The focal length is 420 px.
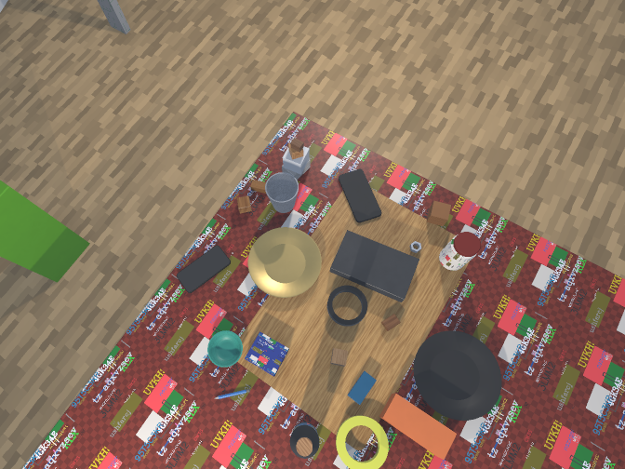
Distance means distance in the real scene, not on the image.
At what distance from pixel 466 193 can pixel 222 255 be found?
157.1cm

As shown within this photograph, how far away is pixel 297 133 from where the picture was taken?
127.9 cm

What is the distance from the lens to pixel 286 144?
1265 millimetres

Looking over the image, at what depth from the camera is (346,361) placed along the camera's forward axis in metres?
1.010

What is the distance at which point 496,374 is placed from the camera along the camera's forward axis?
1.024 m

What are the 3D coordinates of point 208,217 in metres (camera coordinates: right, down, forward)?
(-0.554, -0.091, 2.204)

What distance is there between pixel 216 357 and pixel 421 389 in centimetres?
49.6

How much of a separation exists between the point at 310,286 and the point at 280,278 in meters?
0.083

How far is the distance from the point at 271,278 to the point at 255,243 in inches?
4.13

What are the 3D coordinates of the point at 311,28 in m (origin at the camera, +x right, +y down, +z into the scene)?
(-0.014, -1.304, 2.677)

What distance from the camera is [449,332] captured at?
1054 millimetres

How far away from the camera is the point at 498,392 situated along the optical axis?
1008mm

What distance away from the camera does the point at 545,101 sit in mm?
2483

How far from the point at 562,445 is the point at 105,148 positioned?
242.0cm

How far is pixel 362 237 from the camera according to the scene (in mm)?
1121

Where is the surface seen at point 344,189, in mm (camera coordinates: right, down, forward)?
(88, -127, 1203)

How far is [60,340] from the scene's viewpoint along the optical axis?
1.961 m

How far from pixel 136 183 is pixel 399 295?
1.749 metres
